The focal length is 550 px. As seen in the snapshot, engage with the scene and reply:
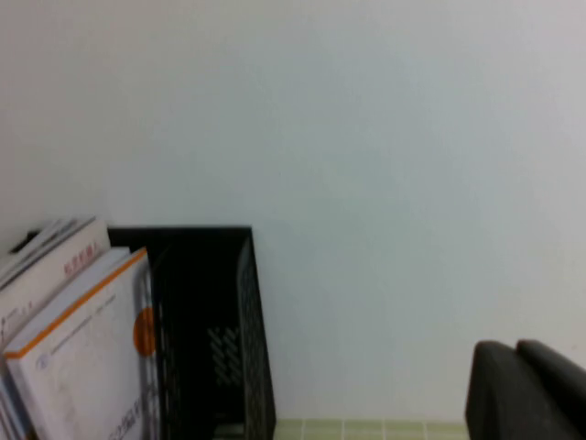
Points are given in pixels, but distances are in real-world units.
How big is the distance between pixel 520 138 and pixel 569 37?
0.091 m

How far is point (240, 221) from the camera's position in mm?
577

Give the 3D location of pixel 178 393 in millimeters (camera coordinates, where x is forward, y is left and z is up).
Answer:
(568, 110, -171)

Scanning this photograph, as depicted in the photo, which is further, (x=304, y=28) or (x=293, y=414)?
(x=293, y=414)

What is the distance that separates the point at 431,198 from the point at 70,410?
37.5 centimetres

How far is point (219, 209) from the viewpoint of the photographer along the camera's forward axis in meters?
0.574

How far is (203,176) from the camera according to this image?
0.561m

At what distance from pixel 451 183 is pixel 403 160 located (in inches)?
2.02

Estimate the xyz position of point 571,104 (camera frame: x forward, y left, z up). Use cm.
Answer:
(48.3, -24.7, 10.5)

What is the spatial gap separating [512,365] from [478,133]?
0.440 m

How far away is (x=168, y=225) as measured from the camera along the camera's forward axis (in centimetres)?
59.2

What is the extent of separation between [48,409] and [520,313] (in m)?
0.454

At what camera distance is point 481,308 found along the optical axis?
58.0 centimetres

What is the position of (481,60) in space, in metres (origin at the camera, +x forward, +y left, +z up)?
(0.478, -0.167, 0.143)

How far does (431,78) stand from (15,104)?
0.405 m

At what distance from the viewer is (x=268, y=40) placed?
1.630ft

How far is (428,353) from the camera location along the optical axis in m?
0.615

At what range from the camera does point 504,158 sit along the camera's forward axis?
51.0 centimetres

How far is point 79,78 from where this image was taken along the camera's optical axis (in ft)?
1.761
